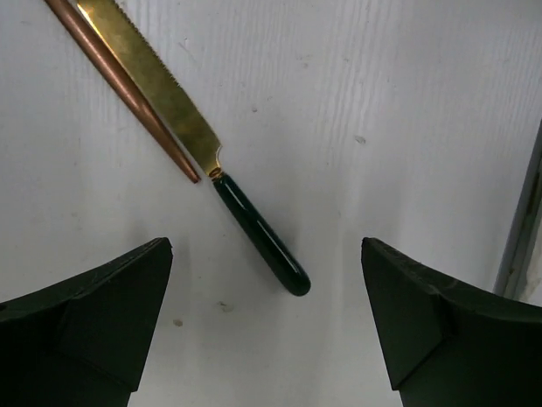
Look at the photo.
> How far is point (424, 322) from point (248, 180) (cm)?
11.4 cm.
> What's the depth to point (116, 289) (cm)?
10.0 cm.
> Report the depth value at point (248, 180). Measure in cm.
17.8 cm.
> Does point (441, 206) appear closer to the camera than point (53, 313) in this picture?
No.
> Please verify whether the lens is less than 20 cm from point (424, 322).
Yes.
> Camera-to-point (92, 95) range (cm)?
15.6 cm.
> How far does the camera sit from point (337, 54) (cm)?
17.0 cm.
